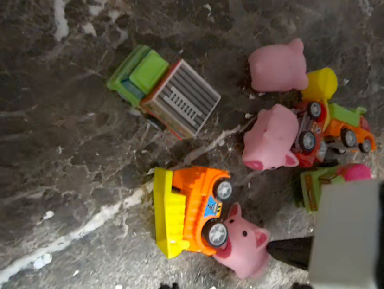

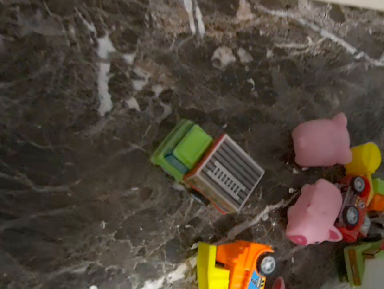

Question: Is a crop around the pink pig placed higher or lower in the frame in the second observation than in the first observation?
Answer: lower

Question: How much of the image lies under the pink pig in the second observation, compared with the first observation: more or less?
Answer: less

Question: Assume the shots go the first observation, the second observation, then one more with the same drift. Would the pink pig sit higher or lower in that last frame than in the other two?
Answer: lower

